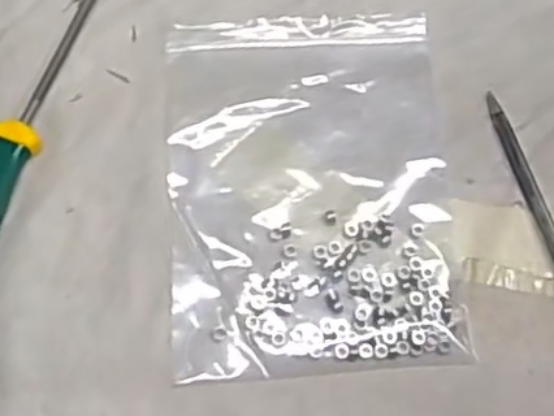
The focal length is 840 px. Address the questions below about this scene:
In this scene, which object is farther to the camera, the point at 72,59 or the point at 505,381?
the point at 72,59

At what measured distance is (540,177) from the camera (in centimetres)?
44.9

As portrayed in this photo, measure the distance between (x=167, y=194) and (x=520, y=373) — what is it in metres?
0.20

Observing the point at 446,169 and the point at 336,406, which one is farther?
the point at 446,169

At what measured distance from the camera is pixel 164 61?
47.2 centimetres

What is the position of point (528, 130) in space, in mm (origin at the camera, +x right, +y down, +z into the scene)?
(140, -43, 460)

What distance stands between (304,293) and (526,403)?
12.3cm

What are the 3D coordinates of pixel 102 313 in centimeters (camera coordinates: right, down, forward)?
(-8.7, 5.3, 42.4)

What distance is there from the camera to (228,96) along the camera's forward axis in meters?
0.47

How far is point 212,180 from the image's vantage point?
17.67 inches

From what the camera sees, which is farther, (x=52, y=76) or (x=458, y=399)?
(x=52, y=76)

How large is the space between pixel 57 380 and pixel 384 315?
0.16 meters

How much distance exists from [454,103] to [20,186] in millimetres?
239

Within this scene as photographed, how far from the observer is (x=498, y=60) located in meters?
0.47

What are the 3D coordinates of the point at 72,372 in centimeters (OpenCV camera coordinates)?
(-10.0, 8.1, 41.5)

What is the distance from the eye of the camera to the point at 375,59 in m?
0.47

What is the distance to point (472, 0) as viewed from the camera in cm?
48.4

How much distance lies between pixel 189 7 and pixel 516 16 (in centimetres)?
19.1

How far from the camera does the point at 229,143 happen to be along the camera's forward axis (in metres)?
0.46

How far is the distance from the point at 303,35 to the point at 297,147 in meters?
0.07

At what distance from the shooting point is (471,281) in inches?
16.88
